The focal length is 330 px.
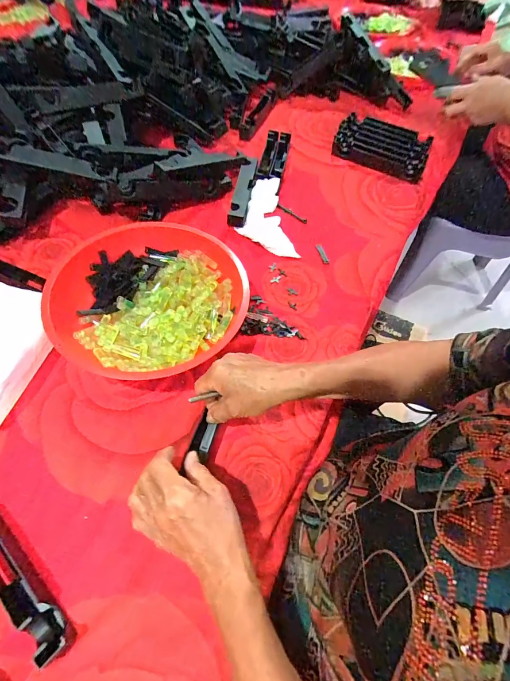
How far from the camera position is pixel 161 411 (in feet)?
1.341

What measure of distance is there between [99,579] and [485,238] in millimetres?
1146

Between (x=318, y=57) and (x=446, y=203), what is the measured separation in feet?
1.676

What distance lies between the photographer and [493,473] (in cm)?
21.0

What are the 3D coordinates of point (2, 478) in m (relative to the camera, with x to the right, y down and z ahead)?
(-0.279, 0.152, 0.362)

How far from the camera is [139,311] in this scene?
458 millimetres

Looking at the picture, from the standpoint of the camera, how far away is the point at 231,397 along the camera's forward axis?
344 mm

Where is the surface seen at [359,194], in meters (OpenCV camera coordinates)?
(0.213, -0.298, 0.681)

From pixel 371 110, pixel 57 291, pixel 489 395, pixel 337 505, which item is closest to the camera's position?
pixel 489 395

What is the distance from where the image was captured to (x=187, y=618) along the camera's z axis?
0.306 metres

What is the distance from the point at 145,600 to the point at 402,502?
0.256m

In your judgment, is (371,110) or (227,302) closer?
(227,302)

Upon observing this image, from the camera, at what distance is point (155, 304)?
46.6cm

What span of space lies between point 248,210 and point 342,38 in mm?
627

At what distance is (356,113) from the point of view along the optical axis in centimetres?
82.9

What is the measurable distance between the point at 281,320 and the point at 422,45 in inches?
44.51

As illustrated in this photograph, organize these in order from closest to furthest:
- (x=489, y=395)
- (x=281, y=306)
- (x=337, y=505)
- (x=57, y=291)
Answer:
1. (x=489, y=395)
2. (x=337, y=505)
3. (x=57, y=291)
4. (x=281, y=306)

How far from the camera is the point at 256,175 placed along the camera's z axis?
2.194ft

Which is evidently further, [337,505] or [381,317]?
[381,317]

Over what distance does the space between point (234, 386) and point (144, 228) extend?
0.975 ft

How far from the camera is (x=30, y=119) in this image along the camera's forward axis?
1.926ft

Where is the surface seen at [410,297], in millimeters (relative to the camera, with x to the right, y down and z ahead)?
(554, -153, 1182)

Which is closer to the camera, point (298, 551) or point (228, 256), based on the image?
point (298, 551)
